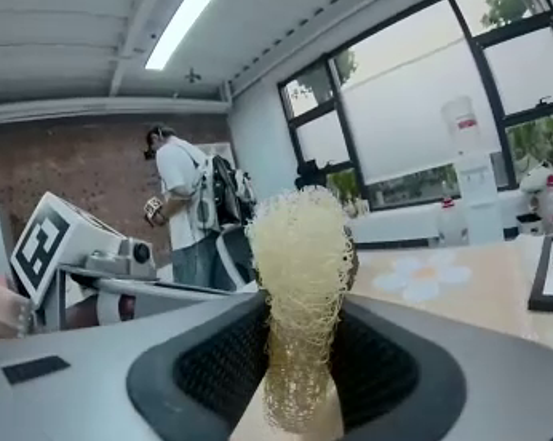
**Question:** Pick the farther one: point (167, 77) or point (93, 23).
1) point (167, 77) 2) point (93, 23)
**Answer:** 1

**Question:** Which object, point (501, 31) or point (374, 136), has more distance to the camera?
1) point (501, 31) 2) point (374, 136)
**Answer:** 2

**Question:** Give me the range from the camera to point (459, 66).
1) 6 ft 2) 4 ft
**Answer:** 1

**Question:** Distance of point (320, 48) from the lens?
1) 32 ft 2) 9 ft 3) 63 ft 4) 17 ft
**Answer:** 2

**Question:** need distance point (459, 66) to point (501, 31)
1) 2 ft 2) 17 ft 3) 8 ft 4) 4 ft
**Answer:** 1

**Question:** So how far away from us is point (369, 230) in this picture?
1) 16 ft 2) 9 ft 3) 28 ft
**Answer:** 2

